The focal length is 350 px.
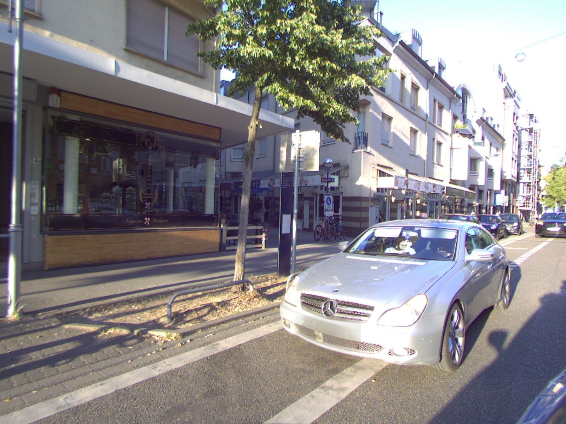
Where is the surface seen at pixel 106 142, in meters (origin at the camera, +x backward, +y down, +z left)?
(-8.64, -1.67, 4.37)

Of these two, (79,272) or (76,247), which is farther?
(76,247)

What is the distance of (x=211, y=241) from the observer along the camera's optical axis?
10.3m

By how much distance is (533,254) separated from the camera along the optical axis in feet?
40.0

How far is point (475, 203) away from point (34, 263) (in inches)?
1481

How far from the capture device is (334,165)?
62.3 ft

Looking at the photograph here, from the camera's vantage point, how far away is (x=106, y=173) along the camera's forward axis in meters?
17.3

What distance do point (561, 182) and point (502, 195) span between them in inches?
453

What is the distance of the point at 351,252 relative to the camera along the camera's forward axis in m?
4.69

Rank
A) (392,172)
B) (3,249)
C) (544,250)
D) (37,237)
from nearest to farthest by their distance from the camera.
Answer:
(37,237), (3,249), (544,250), (392,172)

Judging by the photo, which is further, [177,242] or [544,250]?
[544,250]

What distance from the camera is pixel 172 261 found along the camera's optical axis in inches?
344

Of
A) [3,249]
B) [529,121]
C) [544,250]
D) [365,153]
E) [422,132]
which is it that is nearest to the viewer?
[3,249]

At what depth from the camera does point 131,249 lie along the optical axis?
850cm

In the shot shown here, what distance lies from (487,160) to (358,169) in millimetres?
22321

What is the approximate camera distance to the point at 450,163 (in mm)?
27583

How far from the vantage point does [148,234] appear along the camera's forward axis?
346 inches

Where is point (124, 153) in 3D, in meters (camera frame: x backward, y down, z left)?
(-17.76, -2.90, 8.07)

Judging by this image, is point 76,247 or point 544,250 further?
point 544,250

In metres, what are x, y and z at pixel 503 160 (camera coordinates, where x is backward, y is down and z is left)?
(-44.49, -6.23, -27.75)

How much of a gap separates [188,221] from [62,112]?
3803mm

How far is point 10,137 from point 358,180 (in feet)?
45.4

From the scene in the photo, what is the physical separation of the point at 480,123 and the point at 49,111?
123 feet
